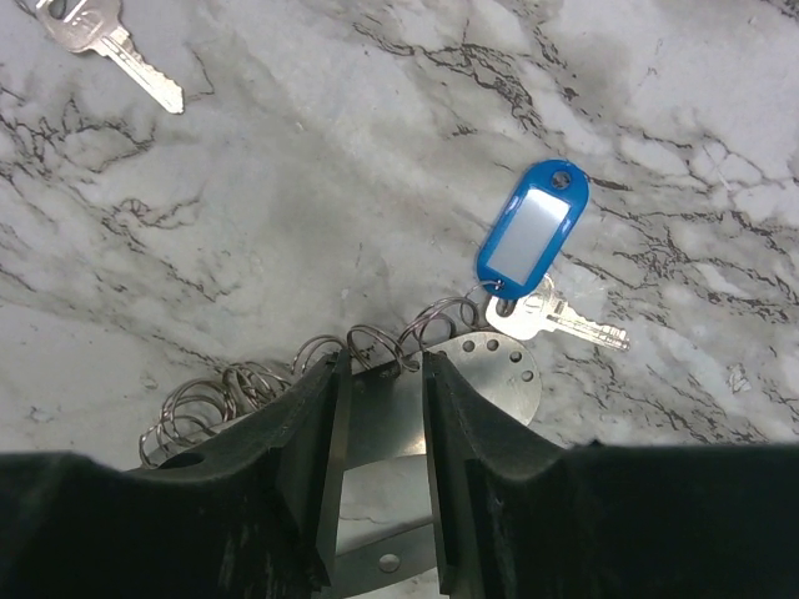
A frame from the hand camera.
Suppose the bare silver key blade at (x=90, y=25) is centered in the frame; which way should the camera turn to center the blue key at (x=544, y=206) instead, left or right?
Right.
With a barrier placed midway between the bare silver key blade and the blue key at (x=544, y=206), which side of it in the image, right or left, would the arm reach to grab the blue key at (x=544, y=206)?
Right.
